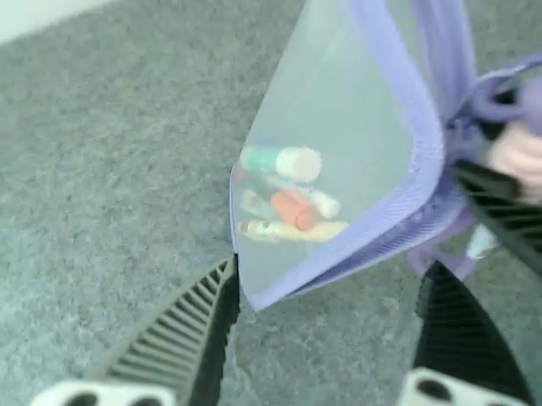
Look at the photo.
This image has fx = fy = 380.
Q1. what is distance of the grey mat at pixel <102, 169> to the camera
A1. Approximately 33.1 cm

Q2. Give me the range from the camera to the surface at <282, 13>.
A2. Approximately 40.4 cm

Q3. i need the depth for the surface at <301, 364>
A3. Approximately 27.3 cm

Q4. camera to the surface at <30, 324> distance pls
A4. Approximately 28.1 cm

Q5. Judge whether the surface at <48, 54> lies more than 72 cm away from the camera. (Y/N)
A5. N

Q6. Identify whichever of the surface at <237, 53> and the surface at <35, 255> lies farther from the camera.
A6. The surface at <237, 53>

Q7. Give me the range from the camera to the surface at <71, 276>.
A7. Approximately 29.5 cm

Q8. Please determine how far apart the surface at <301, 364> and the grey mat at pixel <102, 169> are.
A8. Approximately 22.7 cm

